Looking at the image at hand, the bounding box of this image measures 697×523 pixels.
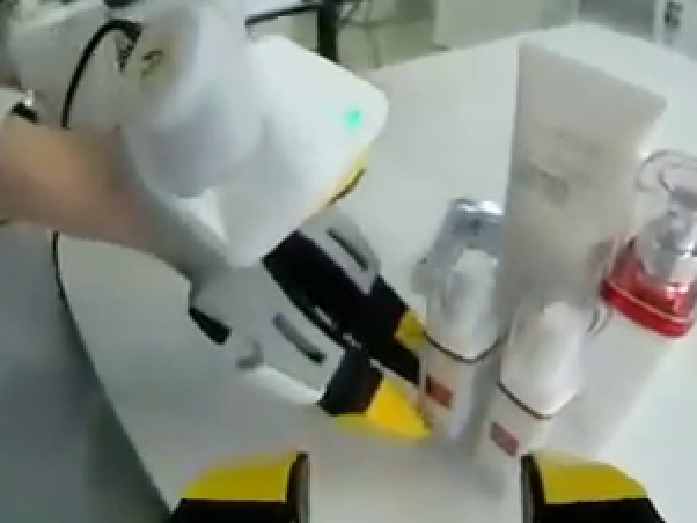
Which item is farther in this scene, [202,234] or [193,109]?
[202,234]

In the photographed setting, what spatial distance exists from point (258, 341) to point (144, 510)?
0.136m

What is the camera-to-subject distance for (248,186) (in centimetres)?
13.2

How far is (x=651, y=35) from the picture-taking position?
1468mm

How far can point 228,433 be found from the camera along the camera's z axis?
254 millimetres

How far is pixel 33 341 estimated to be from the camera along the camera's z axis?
31.0 centimetres

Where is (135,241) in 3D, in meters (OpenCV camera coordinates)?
(-0.077, -0.006, 0.166)

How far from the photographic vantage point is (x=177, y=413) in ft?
0.868

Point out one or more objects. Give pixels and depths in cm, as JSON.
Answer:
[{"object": "pump bottle", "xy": [670, 274], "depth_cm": 13.3}, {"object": "tube", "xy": [580, 193], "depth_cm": 15.8}, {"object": "small bottle", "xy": [540, 378], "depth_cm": 15.6}]

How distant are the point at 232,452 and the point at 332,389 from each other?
3.65 inches

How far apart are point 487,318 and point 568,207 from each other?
1.98 inches

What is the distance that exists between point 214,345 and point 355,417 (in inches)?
5.27

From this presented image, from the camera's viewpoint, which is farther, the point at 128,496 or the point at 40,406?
the point at 40,406

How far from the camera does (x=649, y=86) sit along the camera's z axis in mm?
643

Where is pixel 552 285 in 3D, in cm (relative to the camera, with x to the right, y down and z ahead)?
(7.9, 1.0, 17.9)

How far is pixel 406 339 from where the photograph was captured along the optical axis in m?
0.234

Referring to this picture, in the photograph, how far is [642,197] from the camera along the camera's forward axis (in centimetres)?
14.3

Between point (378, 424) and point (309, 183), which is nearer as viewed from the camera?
point (309, 183)
